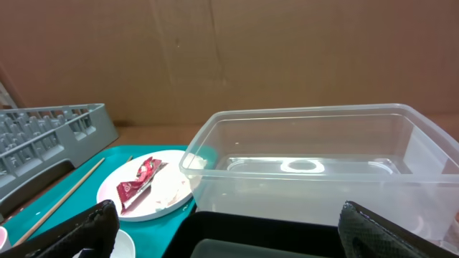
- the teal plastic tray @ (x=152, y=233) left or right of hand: Left
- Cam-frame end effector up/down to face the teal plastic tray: Down
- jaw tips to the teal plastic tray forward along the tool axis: 6.4 in
